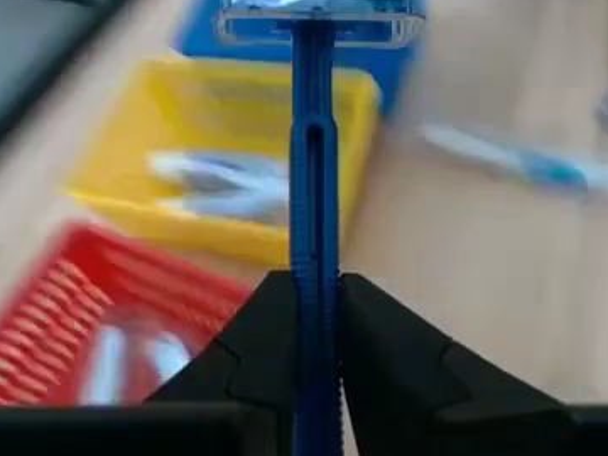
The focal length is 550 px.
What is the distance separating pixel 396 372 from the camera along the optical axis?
7.0cm

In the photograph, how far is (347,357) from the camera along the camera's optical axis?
3.64 inches

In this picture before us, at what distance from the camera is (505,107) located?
0.36 m

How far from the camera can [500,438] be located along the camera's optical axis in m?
0.05

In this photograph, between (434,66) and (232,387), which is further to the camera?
(434,66)

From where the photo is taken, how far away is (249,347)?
2.94 inches

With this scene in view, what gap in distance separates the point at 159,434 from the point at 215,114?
33.9 centimetres

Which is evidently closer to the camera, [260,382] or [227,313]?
[260,382]

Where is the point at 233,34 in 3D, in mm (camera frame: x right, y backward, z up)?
(-14, -110, 40)

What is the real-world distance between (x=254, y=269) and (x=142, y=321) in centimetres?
6.7

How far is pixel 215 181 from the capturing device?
12.80 inches

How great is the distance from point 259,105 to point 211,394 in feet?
0.97

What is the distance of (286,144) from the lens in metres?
0.35

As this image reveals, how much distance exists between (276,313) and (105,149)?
0.26 m

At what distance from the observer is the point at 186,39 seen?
349 mm

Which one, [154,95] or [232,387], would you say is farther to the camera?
[154,95]

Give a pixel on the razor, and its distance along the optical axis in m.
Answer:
(313, 152), 0.105 m

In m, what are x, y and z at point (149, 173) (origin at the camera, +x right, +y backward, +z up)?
(-0.099, -0.343, 0.035)
